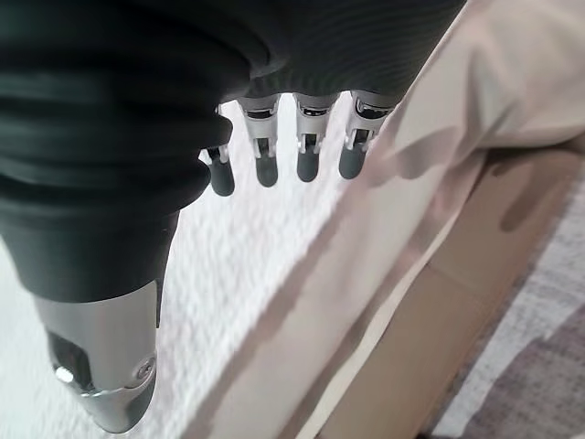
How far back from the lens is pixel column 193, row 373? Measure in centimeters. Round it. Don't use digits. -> Twenty-one centimetres.
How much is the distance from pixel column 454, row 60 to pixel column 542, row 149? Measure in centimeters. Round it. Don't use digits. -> Twenty-one centimetres.
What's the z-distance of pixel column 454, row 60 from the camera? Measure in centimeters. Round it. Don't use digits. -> Twenty-four centimetres.
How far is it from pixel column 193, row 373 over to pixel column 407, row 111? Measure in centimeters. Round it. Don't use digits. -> Twenty-six centimetres.
